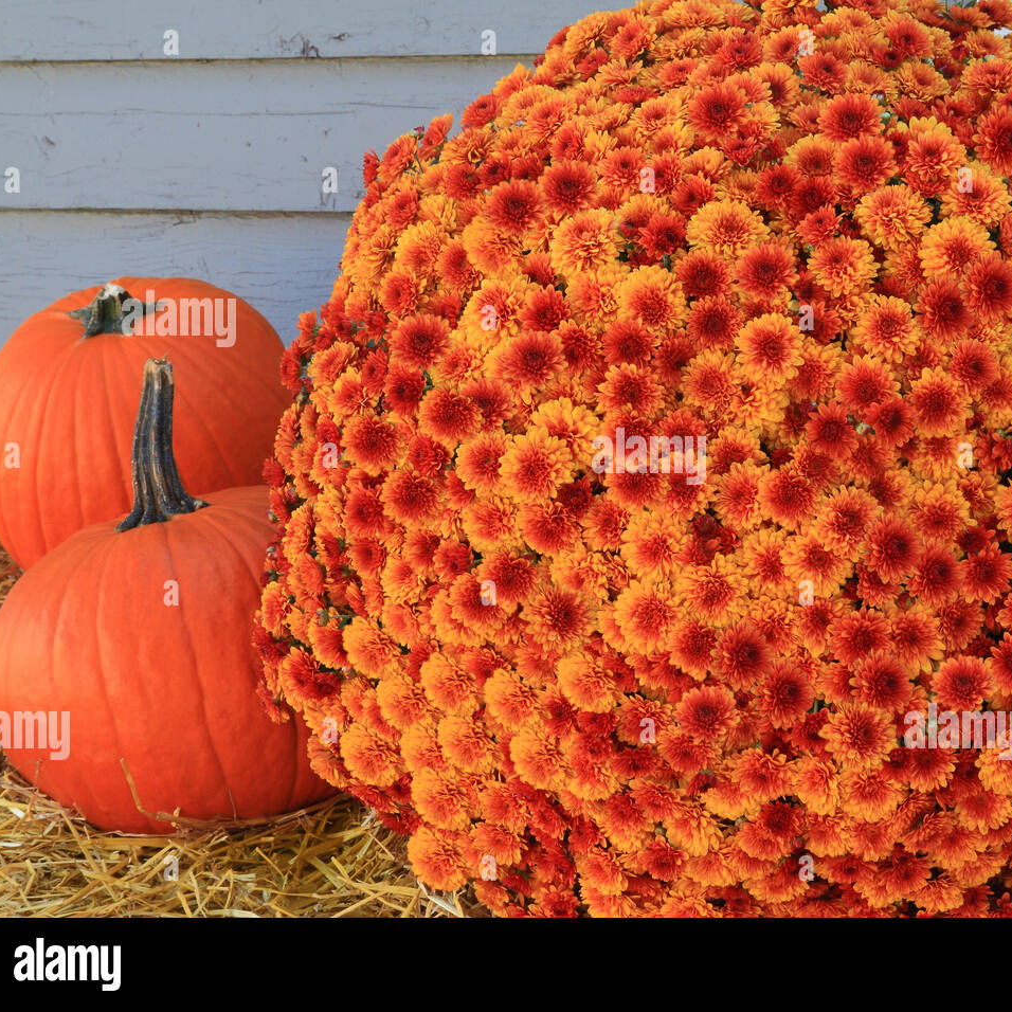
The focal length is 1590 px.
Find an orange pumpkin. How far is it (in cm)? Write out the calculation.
Position in the image: (148, 658)
Edge pixels: (148, 365), (152, 832)
Span in the image = sqrt((152 - 148)^2 + (832 - 365)^2) = 467 px
True span ≈ 33.2 cm
Distance from the camera = focal length * true span / span in the image = 1590 * 33.2 / 467 = 113.0 cm
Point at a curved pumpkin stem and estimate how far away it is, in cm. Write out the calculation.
Position in the image: (157, 454)
Edge pixels: (155, 358), (158, 522)
Span in the image = sqrt((158 - 155)^2 + (522 - 358)^2) = 164 px
True span ≈ 12.1 cm
Distance from the camera = focal length * true span / span in the image = 1590 * 12.1 / 164 = 117.3 cm
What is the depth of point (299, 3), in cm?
150.6
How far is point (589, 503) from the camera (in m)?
0.900
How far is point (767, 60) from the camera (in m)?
0.984
